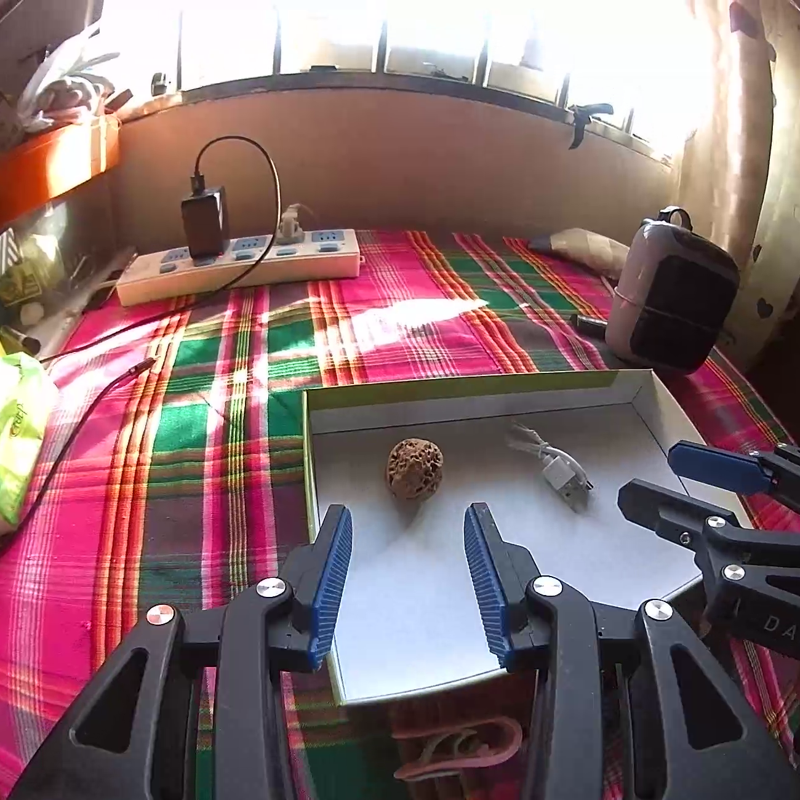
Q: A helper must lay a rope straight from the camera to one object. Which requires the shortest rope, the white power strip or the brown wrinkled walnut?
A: the brown wrinkled walnut
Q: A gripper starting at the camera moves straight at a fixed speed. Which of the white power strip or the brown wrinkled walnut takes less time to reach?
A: the brown wrinkled walnut
